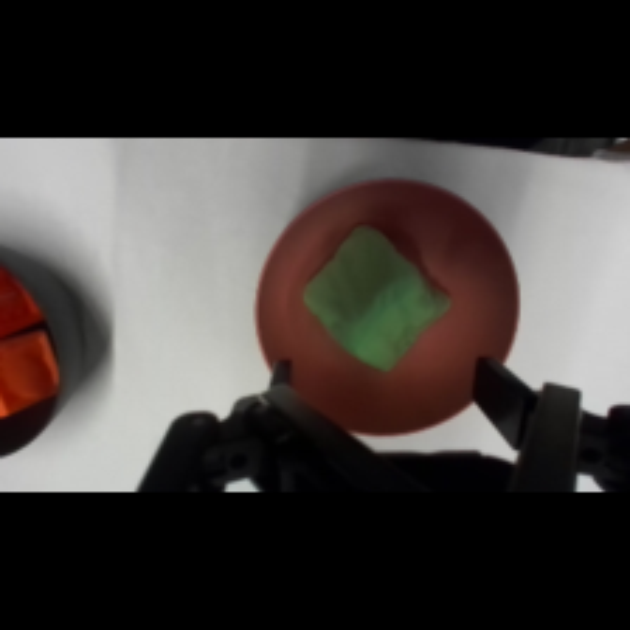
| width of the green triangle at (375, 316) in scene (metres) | 0.091 |
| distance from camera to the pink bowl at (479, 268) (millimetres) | 243 |
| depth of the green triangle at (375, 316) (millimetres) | 240 |
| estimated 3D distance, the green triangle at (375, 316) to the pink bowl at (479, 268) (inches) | 3.2 |
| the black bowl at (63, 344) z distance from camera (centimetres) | 24.6 |
